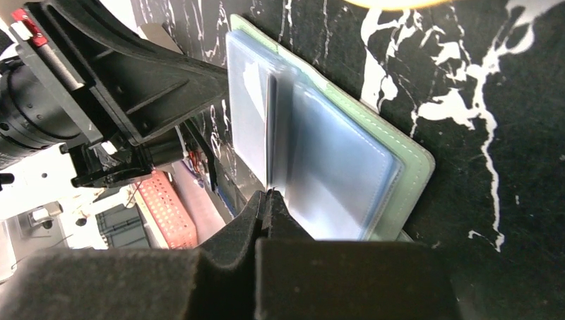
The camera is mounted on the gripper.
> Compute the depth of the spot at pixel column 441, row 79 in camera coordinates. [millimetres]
95 millimetres
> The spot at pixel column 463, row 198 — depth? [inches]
4.0 inches
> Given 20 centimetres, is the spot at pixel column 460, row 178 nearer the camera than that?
Yep
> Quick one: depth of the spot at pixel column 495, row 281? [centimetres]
10.0 centimetres
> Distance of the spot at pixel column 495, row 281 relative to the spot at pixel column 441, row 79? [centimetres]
6.9 centimetres
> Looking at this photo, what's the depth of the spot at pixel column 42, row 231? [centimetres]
90.4 centimetres
